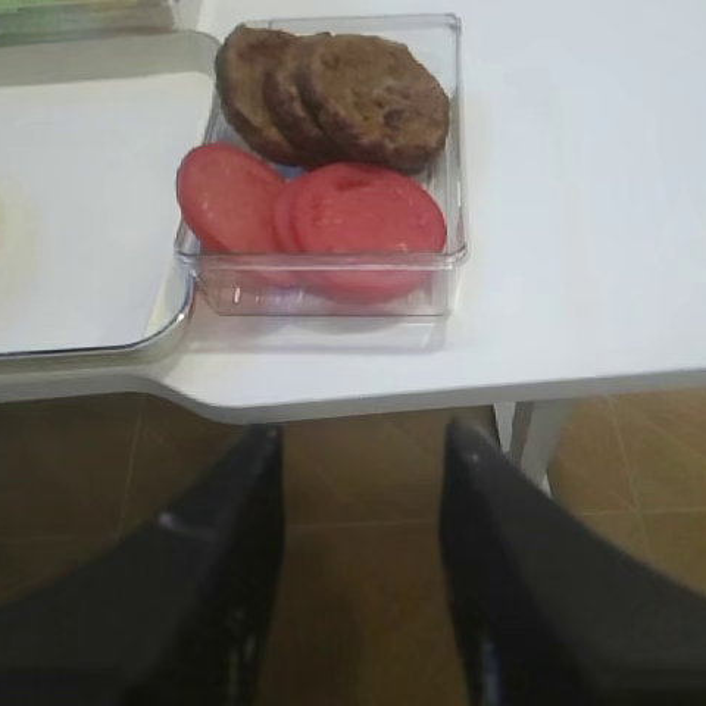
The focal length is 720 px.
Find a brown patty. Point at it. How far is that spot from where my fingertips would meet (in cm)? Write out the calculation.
Where the fingertips would meet: at (361, 477), depth ~ 12.2 cm
Brown patty: at (375, 99), depth ~ 39.1 cm
Ahead = object depth - fingertip depth = 39.1 - 12.2 = 26.9 cm
Right of the fingertips ~ 0.7 cm
Down from the fingertips ~ -15.1 cm
Total distance = sqrt(ahead**2 + right**2 + down**2) = sqrt(26.9**2 + 0.7**2 + (-15.1)**2) = 30.9 cm
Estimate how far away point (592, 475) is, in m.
1.151
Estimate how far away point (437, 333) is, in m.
0.351
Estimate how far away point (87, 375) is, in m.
0.335
